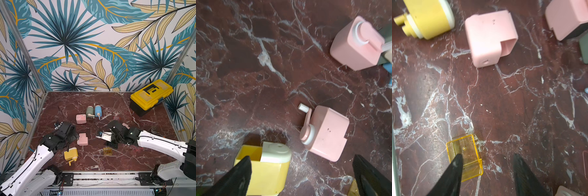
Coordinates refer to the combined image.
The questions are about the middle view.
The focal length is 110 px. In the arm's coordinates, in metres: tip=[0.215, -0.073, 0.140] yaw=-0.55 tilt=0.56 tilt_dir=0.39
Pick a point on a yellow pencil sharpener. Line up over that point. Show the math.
Yellow pencil sharpener: at (267, 171)
Spot straight below the gripper: (279, 123)
Error right in the image ≈ -0.026 m
Error up in the image ≈ -0.056 m
Image right, in the arm's axes = (cos(yaw), sin(yaw)) = (cos(-0.55), sin(-0.55)) = (0.853, -0.523)
Image up, in the arm's axes = (-sin(yaw), cos(yaw)) = (0.523, 0.853)
Move = error right × image right + error up × image up = -0.026 × (0.853, -0.523) + (-0.056) × (0.523, 0.853) = (-0.051, -0.034) m
Target = tip + move = (0.215, -0.073) + (-0.051, -0.034) = (0.164, -0.107) m
Distance to move = √((-0.051)² + (-0.034)²) = 0.061 m
Lined up to begin with (within 0.02 m)? 0.061 ≥ 0.02, so no
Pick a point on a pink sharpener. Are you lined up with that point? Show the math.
Pink sharpener: at (325, 133)
Spot straight below the gripper: (279, 123)
Error right in the image ≈ 0.067 m
Error up in the image ≈ -0.010 m
Image right, in the arm's axes = (cos(yaw), sin(yaw)) = (cos(-0.55), sin(-0.55)) = (0.853, -0.523)
Image up, in the arm's axes = (-sin(yaw), cos(yaw)) = (0.523, 0.853)
Move = error right × image right + error up × image up = 0.067 × (0.853, -0.523) + (-0.010) × (0.523, 0.853) = (0.052, -0.044) m
Target = tip + move = (0.215, -0.073) + (0.052, -0.044) = (0.267, -0.117) m
Distance to move = √(0.052² + (-0.044)²) = 0.068 m
Lined up (within 0.02 m)? 0.068 ≥ 0.02, so no
